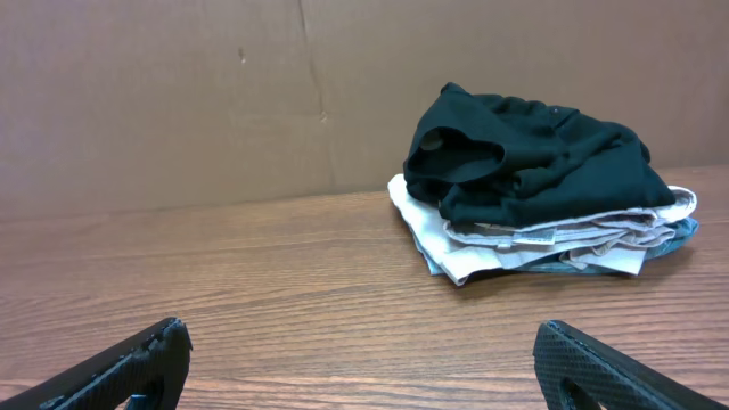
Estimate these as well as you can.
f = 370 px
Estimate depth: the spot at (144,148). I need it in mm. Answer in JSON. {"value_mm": 630}
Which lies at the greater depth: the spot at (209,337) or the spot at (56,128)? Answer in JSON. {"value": "spot at (56,128)"}
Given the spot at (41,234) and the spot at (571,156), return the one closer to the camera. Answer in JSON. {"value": "spot at (571,156)"}
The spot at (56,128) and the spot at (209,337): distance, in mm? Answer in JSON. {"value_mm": 516}
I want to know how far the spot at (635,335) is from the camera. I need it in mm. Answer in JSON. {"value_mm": 303}
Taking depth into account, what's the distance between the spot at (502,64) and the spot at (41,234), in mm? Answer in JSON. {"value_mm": 835}
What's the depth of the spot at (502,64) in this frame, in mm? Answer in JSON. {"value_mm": 544}
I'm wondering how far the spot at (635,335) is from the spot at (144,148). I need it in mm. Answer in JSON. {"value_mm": 713}
